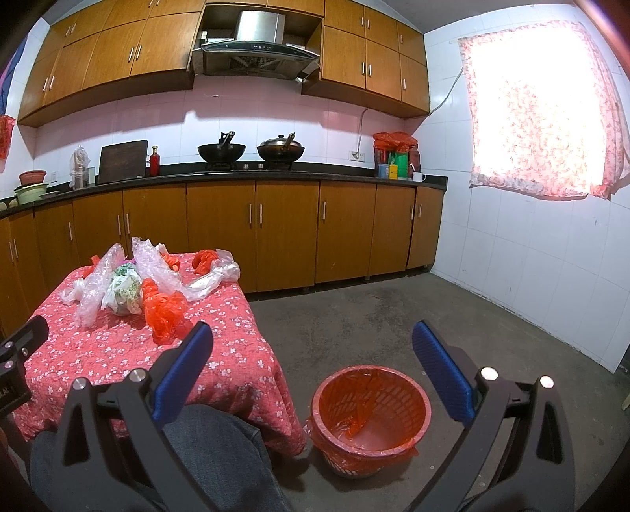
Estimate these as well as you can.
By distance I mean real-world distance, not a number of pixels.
point-to-point distance point (236, 247)–point (426, 280):
1.54 m
point (251, 122) range from camera:
1.64 m
depth reading for point (361, 199):
1.55 m
